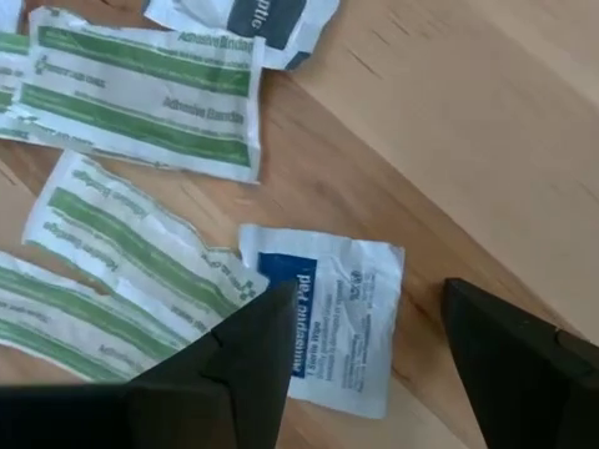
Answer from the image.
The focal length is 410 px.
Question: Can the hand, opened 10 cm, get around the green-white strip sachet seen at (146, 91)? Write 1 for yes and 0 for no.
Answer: 1

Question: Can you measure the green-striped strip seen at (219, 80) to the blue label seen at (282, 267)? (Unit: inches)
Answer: 2.2

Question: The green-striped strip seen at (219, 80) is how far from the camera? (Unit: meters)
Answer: 0.115

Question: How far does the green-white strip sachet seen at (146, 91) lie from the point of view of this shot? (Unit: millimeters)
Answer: 120

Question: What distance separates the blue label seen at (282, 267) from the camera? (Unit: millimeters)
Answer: 118

